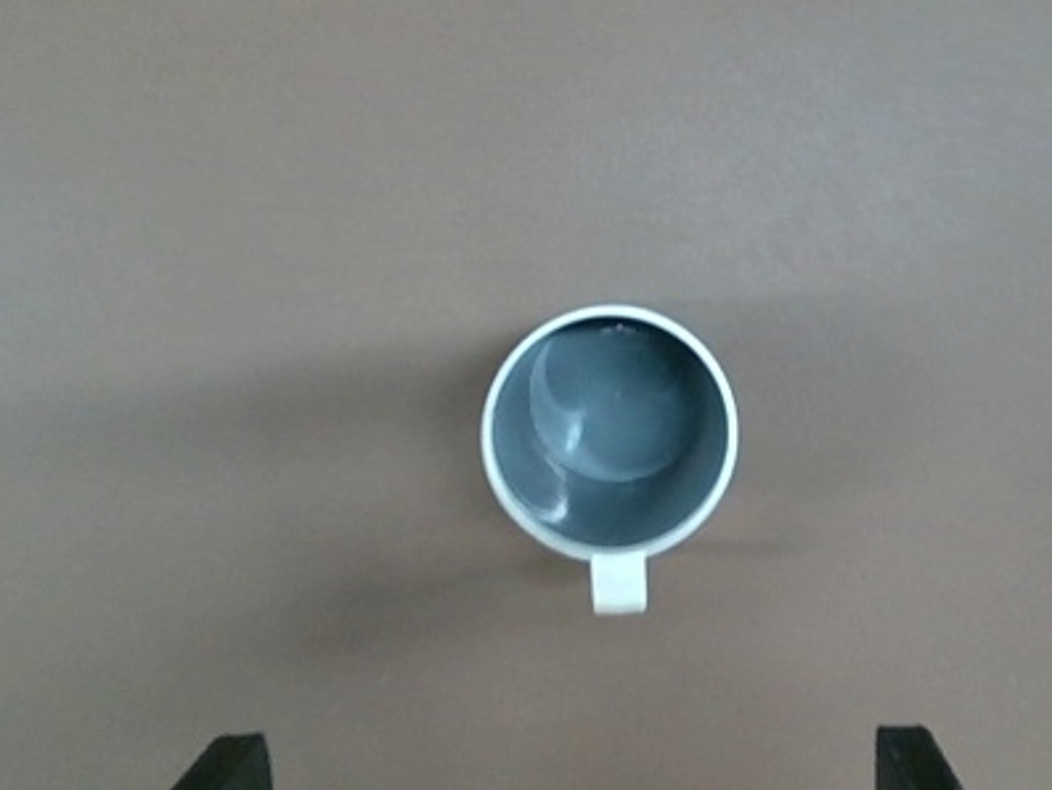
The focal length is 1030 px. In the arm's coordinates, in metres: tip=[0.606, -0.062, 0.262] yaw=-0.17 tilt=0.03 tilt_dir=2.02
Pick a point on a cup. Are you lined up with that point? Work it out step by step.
Cup: pixel (610, 412)
Where the gripper would land: (623, 467)
Error right in the picture ≈ -0.005 m
Error up in the picture ≈ 0.022 m
Picture right, in the arm's axes = (cos(yaw), sin(yaw)) = (cos(-0.17), sin(-0.17)) = (0.986, -0.169)
Picture up, in the arm's axes = (-sin(yaw), cos(yaw)) = (0.169, 0.986)
Move = error right × picture right + error up × picture up = -0.005 × (0.986, -0.169) + 0.022 × (0.169, 0.986) = (-0.001, 0.023) m
Target = tip + move = (0.606, -0.062) + (-0.001, 0.023) = (0.605, -0.039) m
Distance to move = √((-0.001)² + 0.023²) = 0.023 m
Lined up (within 0.02 m)? 0.023 ≥ 0.02, so no
